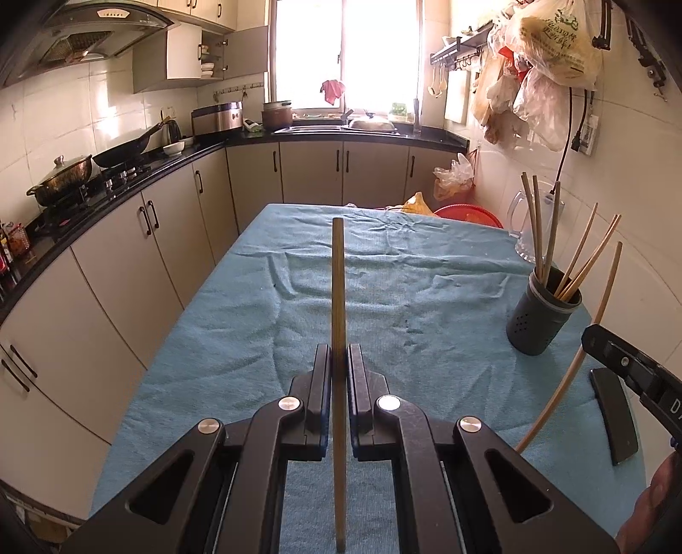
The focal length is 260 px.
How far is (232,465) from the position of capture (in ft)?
0.202

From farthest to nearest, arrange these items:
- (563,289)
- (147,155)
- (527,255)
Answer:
(147,155) > (527,255) > (563,289)

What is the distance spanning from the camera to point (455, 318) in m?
0.336

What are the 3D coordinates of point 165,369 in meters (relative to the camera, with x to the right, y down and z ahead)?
(-0.205, 0.101, 0.248)

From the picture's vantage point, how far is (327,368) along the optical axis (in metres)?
0.103

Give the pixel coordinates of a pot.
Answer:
(64, 179)

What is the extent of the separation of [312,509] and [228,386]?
0.500 feet

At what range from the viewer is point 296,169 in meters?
1.425

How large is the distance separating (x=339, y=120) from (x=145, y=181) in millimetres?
1359

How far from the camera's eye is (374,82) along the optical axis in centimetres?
150.1

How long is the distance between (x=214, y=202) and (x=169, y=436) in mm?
1447

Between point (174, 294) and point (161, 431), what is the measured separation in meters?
1.092

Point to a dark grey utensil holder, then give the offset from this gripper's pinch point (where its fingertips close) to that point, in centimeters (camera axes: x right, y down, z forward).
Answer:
(541,315), offset (24.5, 0.4, 11.5)

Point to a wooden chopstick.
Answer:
[338,290]

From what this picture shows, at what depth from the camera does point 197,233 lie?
1238 millimetres

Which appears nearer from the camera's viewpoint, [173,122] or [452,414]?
[452,414]

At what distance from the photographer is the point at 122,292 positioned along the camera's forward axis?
2.410 feet

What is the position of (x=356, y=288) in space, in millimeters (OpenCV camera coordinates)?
(25, 7, 378)

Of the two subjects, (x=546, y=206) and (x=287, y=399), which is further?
(x=546, y=206)

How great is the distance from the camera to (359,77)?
1.490 metres

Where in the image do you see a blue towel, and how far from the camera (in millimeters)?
[384,273], 409 millimeters
